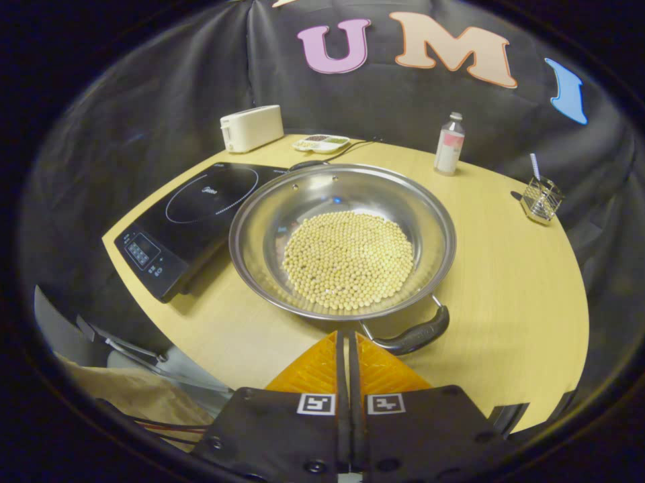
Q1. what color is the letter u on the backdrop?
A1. the letter u is a light purple or pinkish color.

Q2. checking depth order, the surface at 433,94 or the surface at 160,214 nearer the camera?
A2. the surface at 160,214

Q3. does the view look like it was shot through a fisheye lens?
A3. yes, the picture is strongly curved with dark corners around a rounded view.

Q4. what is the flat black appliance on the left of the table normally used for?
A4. it's normally used for heating pots and pans to cook food.

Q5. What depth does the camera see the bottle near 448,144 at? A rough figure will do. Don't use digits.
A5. forty-one centimetres

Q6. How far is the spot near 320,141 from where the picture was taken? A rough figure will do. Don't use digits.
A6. sixty-three centimetres

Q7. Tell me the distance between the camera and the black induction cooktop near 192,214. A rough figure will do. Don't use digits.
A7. thirty centimetres

